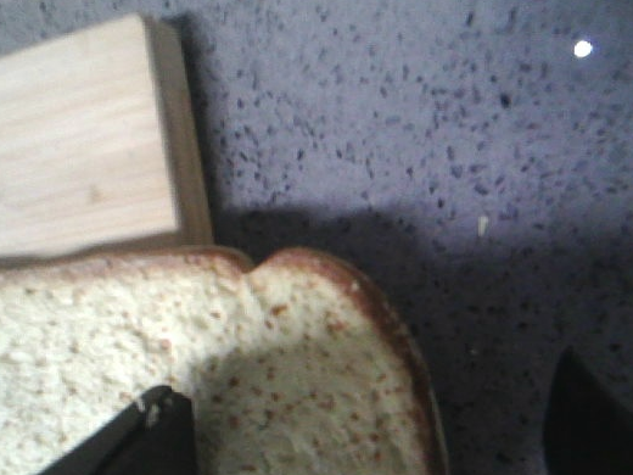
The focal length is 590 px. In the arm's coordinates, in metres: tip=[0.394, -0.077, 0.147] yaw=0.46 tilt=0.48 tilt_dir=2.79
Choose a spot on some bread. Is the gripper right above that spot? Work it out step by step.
Bread: at (90, 336)
Going straight down, the gripper lands at: (364, 424)
Gap right in the image ~ -0.061 m
Gap up in the image ~ 0.017 m
Image right, in the arm's axes = (cos(yaw), sin(yaw)) = (cos(0.46), sin(0.46)) = (0.896, 0.444)
Image up, in the arm's axes = (-sin(yaw), cos(yaw)) = (-0.444, 0.896)
Move = gap right * image right + gap up * image up = -0.061 * (0.896, 0.444) + 0.017 * (-0.444, 0.896) = (-0.062, -0.012) m
Goal = tip + move = (0.394, -0.077) + (-0.062, -0.012) = (0.332, -0.089) m
Length of the move = sqrt((-0.062)**2 + (-0.012)**2) = 0.063 m
Lined up (within 0.02 m)? 0.063 >= 0.02, so no
